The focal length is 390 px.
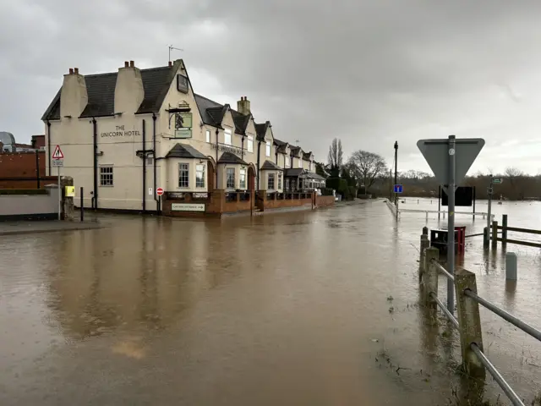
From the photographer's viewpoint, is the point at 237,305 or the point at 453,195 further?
the point at 237,305

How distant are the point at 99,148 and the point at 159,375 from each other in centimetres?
2844

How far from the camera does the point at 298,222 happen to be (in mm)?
25328

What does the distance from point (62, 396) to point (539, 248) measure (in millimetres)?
16335

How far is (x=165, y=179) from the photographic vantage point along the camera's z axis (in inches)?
1116

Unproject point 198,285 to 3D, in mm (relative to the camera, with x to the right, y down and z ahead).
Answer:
(-1477, 1685, 8023)

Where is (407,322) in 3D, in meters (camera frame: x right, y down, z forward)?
(2.04, 1.79, 5.88)

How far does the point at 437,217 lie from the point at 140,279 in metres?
28.2

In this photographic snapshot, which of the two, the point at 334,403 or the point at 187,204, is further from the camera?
the point at 187,204

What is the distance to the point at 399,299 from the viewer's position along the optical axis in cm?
714

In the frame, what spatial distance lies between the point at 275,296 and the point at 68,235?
11.7 m

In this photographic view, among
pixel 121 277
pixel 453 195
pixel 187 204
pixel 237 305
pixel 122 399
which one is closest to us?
pixel 122 399

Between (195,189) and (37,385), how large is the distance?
2638 centimetres

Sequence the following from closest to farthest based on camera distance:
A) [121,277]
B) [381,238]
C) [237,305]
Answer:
[237,305] < [121,277] < [381,238]

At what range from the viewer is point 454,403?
364 cm

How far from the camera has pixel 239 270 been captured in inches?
377

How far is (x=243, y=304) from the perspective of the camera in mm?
6703

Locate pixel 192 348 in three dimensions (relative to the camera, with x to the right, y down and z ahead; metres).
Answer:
(-0.96, 1.79, 4.84)

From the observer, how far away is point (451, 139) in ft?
17.4

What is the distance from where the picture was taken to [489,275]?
959 cm

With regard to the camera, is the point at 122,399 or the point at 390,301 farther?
the point at 390,301

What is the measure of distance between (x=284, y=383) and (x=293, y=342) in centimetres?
106

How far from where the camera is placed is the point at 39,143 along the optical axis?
140 feet
